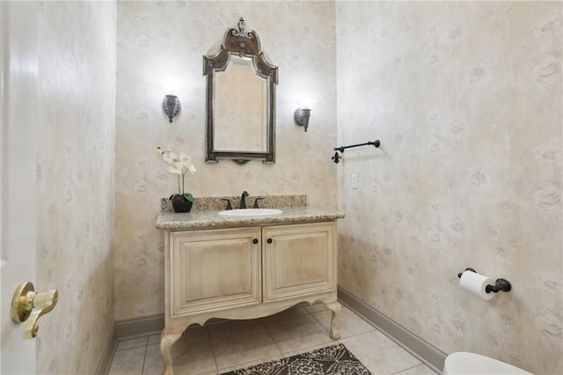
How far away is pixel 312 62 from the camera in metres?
2.45

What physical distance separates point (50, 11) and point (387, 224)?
2066 millimetres

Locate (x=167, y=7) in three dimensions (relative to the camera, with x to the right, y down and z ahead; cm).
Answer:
(-85, -135, 200)

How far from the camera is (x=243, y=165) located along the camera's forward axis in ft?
7.27

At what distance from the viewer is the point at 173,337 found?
1497 millimetres

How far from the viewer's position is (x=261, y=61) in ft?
7.32

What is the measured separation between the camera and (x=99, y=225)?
4.92 feet

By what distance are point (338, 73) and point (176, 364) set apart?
262 centimetres

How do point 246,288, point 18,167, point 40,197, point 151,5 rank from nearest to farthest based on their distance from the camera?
1. point 18,167
2. point 40,197
3. point 246,288
4. point 151,5

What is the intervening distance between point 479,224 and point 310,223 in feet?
3.03

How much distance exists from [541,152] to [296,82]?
1782 mm

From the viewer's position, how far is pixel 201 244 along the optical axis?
5.08 feet

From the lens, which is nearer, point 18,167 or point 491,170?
point 18,167

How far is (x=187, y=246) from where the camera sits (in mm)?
1521

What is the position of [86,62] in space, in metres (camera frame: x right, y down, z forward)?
(-0.91, -0.58, 1.25)

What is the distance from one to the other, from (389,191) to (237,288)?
1247 millimetres

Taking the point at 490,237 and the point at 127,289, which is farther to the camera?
the point at 127,289

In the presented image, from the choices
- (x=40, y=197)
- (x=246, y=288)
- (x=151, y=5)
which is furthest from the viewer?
(x=151, y=5)

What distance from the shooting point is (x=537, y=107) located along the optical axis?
3.72 ft

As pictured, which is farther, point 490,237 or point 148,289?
point 148,289

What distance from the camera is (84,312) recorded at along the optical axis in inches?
48.3

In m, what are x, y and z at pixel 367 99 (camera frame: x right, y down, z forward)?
(0.70, -0.71, 2.17)

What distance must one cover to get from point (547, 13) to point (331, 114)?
156 cm
